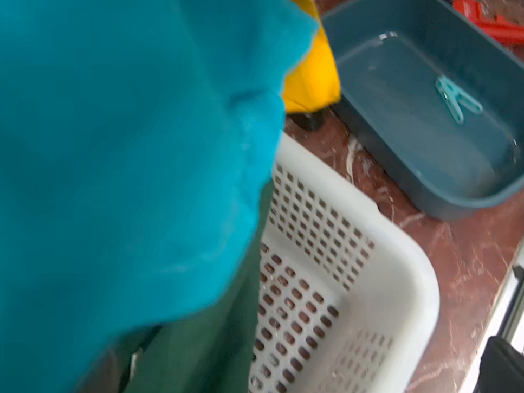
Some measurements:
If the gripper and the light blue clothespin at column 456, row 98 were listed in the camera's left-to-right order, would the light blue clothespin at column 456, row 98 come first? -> no
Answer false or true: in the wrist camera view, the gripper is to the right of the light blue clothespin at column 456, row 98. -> false
